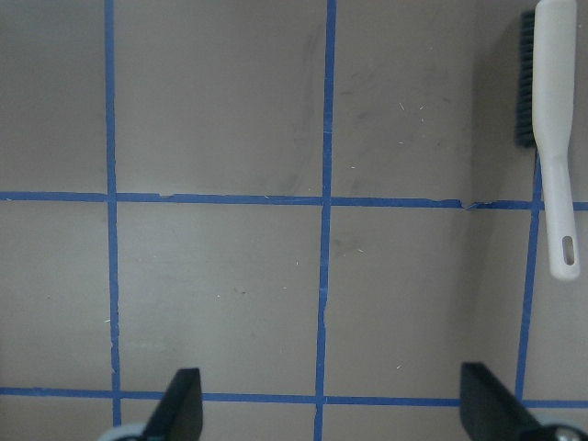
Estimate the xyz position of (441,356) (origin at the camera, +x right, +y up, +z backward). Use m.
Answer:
(0.174, -0.159, -0.506)

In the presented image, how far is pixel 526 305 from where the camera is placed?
1.632 feet

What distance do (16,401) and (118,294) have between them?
0.19 meters

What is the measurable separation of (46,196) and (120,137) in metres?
0.11

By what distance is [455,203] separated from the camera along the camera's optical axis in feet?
1.59

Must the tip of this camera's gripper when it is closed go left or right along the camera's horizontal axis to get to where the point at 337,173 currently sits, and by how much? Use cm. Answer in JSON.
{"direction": "right", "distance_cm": 3.6}

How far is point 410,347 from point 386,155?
0.23 metres

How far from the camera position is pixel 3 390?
20.31 inches

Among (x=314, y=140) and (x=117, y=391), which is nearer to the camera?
(x=314, y=140)

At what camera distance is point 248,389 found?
51.3 cm

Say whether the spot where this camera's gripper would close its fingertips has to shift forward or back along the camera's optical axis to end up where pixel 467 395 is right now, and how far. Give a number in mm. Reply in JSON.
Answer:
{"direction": "back", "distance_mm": 21}

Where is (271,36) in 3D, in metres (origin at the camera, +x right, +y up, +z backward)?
(-0.026, 0.202, -0.462)

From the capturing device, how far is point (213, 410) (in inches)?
20.33

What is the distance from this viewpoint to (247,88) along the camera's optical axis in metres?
0.47

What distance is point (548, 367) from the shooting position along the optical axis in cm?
50.6

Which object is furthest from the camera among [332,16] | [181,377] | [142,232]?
[142,232]

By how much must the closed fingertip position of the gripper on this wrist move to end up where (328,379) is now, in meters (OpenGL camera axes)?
(0.028, -0.131, -0.350)

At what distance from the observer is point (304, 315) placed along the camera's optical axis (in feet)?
1.64

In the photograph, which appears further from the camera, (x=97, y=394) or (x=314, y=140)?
(x=97, y=394)

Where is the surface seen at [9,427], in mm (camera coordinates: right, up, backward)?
(-352, -254, -522)

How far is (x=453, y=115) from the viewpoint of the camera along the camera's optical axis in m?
0.47

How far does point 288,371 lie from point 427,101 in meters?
0.35

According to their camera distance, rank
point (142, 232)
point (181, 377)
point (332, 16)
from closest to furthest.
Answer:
point (181, 377) < point (332, 16) < point (142, 232)

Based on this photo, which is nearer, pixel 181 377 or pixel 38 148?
pixel 181 377

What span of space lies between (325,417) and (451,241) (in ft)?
0.85

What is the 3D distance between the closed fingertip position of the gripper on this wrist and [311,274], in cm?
33.4

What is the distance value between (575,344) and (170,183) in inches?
20.08
